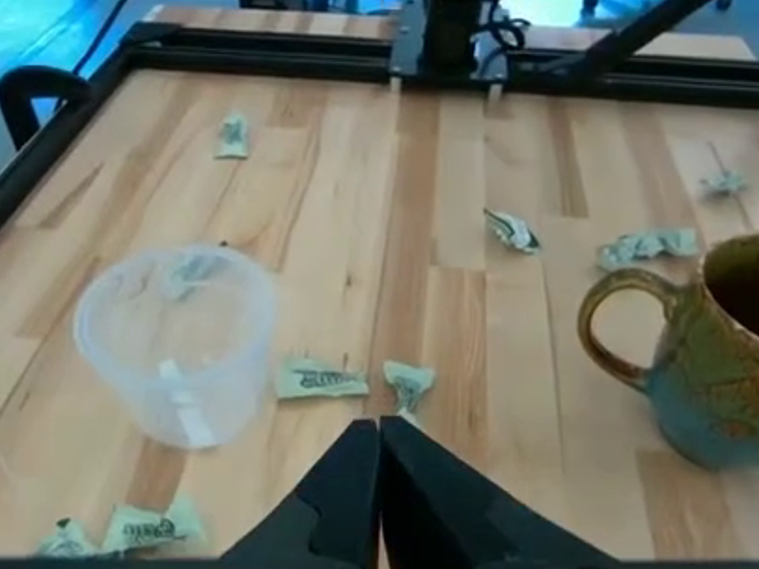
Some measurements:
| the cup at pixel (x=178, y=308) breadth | 9.7 centimetres. |
